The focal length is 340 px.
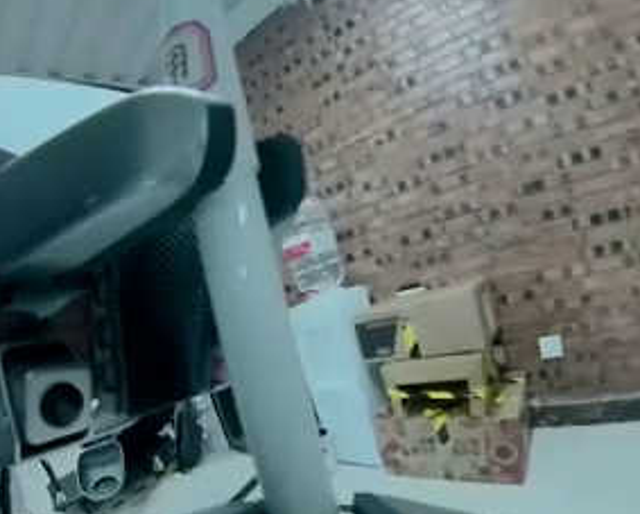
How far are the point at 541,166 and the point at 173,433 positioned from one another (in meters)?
2.52

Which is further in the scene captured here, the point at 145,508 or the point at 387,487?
the point at 145,508

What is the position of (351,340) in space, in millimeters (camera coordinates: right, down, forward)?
(135, 352, 1401)

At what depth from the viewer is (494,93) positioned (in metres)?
1.28

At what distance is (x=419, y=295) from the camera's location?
132.4 cm

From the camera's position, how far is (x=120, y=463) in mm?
1638

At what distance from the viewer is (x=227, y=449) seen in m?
1.95

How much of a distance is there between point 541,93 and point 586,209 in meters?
0.48

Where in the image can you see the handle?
[265,336]

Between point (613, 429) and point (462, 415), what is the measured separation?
2.476 ft

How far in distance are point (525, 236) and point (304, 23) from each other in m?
1.52

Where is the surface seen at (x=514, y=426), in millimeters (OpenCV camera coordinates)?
(690, 569, 993)

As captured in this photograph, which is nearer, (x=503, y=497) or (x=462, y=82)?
(x=503, y=497)

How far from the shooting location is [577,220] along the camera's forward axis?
116.7 centimetres

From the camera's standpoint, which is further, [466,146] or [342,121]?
[342,121]

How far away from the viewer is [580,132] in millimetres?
1122

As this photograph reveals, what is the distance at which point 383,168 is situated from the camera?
1591mm

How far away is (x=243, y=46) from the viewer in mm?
1938
